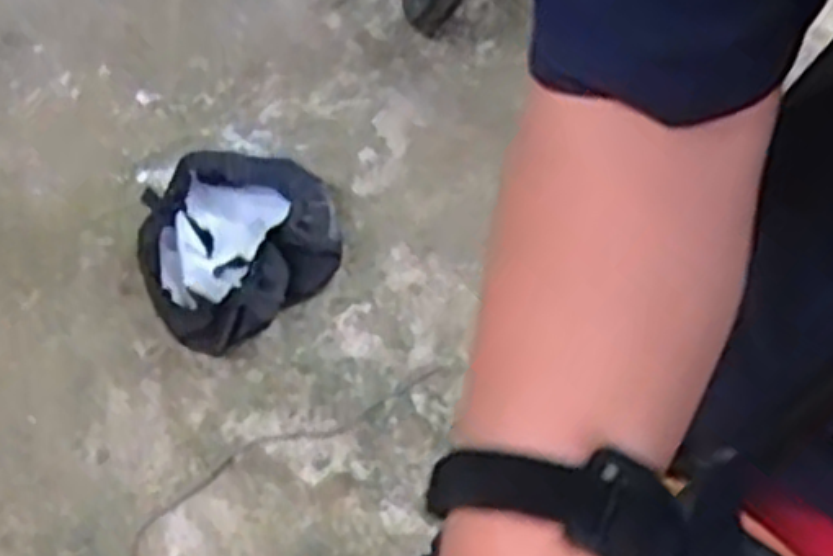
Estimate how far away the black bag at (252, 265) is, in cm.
152.2
